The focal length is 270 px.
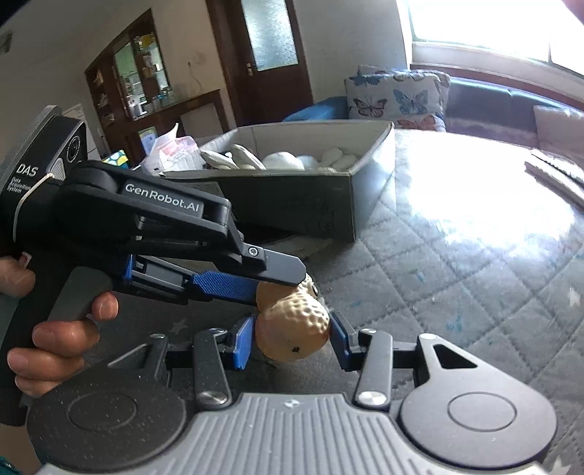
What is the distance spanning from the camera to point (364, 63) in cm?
154.4

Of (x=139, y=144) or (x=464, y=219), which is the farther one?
(x=139, y=144)

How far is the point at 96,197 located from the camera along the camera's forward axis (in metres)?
0.088

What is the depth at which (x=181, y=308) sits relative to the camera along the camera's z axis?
0.232 m

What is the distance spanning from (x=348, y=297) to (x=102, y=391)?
0.184 m

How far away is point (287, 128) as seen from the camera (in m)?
0.412

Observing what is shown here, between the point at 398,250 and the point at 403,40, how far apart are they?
1.919m

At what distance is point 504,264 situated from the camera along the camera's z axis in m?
0.193

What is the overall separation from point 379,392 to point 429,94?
1.669 m

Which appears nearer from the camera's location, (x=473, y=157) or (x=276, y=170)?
(x=276, y=170)

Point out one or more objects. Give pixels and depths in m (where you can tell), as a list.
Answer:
- tissue pack [175,154]
- remote [554,171]
- quilted table cover [456,285]: 0.192 m
- grey cardboard box [292,208]: 0.261 m
- butterfly cushion [394,98]: 1.305 m

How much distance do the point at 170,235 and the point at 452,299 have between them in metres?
0.197

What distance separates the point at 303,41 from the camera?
1.611m

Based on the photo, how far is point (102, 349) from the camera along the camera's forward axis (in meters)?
0.203

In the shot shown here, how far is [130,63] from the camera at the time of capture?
105.67 inches

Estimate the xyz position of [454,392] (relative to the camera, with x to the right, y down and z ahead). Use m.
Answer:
(0.038, 0.033, 0.049)

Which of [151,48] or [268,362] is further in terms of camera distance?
[151,48]

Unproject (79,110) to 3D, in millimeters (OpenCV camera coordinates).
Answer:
(-3219, -2163, 2726)
